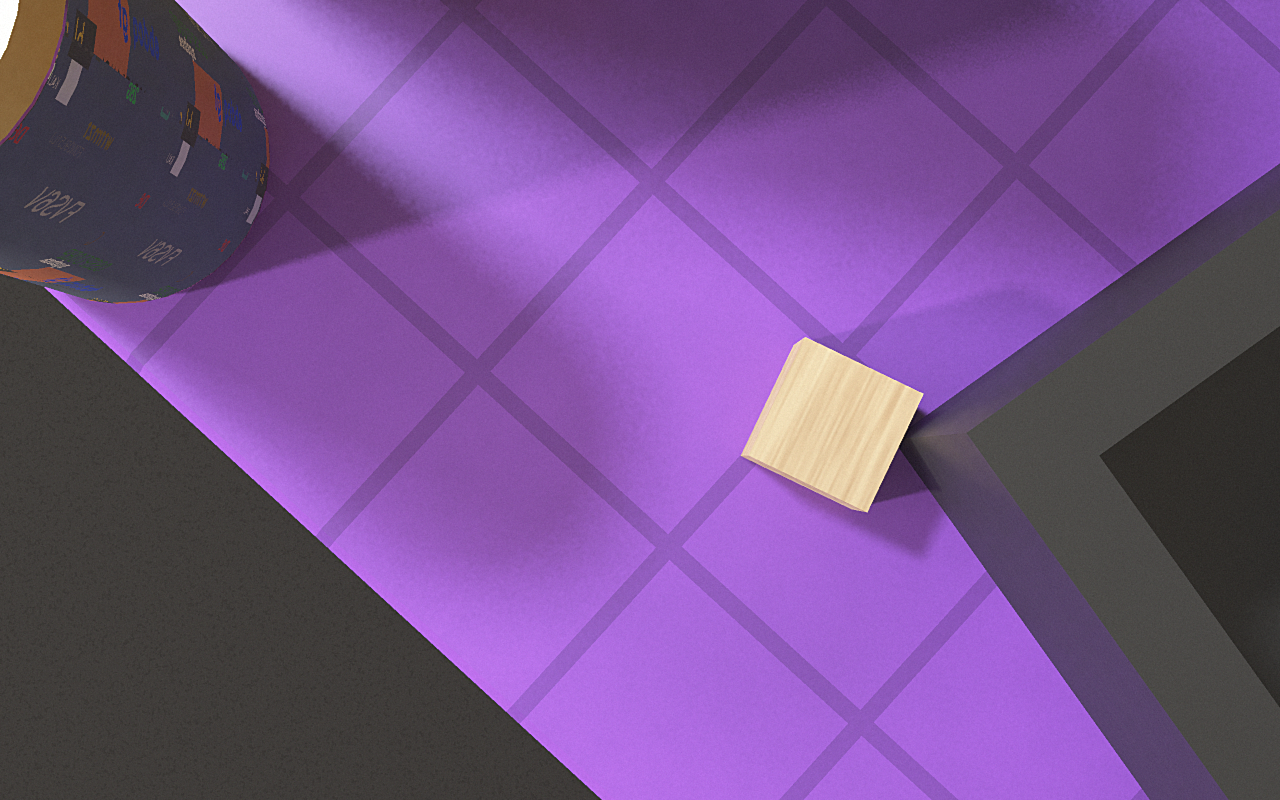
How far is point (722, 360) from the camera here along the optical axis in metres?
0.349

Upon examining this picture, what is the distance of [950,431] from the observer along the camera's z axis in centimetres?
29.1

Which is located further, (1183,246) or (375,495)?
(375,495)

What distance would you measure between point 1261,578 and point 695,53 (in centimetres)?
14.1

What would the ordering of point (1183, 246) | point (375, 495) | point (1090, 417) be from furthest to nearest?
point (375, 495) → point (1183, 246) → point (1090, 417)

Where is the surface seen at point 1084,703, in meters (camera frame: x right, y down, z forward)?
(0.080, 0.055, 0.343)

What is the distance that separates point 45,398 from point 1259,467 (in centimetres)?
89.9

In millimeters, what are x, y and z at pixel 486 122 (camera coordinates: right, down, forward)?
(-28, -51, 350)

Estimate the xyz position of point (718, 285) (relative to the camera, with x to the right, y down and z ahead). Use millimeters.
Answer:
(14, -21, 349)

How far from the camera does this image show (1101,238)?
35.0 cm

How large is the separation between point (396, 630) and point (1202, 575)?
32.04 inches

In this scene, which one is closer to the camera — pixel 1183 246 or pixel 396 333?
pixel 1183 246

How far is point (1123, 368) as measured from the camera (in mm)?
274

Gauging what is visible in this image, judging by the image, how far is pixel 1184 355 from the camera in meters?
0.274

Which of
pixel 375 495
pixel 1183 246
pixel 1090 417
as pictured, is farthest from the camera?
pixel 375 495

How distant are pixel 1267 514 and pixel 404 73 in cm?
17.7

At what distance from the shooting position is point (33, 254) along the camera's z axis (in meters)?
0.271

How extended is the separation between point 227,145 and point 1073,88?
15.3 cm

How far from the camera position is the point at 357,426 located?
34.8cm

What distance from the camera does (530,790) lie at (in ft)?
3.649

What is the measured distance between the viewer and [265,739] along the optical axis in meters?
1.112

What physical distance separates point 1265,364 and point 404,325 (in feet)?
0.515
